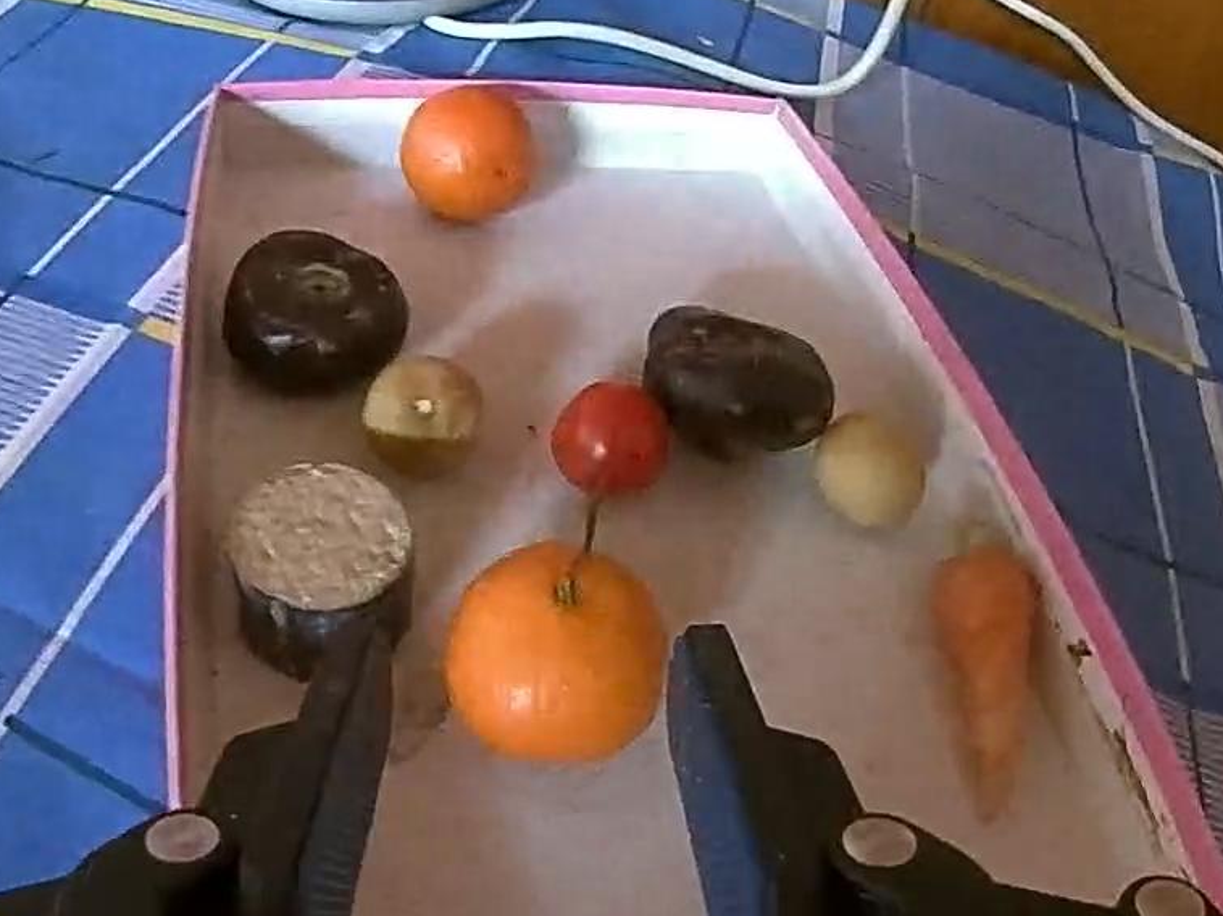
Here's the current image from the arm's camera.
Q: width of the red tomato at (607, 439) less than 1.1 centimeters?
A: no
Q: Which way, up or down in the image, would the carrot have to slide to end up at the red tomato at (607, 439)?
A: up
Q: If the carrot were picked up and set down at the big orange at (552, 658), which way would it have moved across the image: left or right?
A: left
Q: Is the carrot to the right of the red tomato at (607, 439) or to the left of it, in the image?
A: right
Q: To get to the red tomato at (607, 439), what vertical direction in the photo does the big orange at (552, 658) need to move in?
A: up
